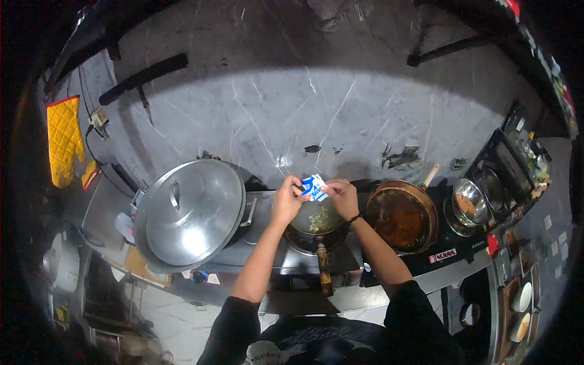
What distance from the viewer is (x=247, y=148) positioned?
64.4cm

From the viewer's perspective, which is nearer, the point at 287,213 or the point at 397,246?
the point at 287,213

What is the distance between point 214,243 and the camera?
1.449 ft

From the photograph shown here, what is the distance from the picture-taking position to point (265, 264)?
37.3 centimetres

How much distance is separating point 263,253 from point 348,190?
249 millimetres

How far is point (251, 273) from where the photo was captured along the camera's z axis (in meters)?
0.346

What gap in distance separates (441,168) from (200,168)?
1026 millimetres

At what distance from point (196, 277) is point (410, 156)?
947 mm

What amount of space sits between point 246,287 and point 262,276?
0.044 metres

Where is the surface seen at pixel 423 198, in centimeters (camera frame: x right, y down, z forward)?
(48.2, 6.5, 60.3)

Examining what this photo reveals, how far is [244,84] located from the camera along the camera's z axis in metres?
0.457

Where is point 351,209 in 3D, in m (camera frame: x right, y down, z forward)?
(0.126, 0.067, 0.438)

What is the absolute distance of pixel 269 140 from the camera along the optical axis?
615 mm

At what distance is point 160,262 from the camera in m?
0.405

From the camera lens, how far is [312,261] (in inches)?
21.27

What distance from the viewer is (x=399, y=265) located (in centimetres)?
34.2

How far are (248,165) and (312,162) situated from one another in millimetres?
250

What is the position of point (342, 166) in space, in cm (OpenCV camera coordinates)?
(17.0, -6.0, 72.9)

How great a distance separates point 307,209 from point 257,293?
0.316 metres
